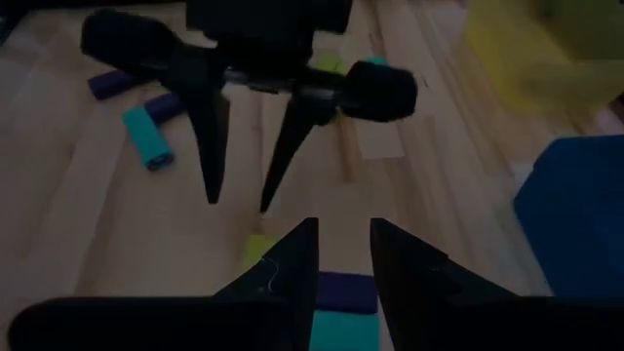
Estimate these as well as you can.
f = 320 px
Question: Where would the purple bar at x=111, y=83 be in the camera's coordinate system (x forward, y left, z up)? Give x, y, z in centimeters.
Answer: (34.2, 22.1, 10.2)

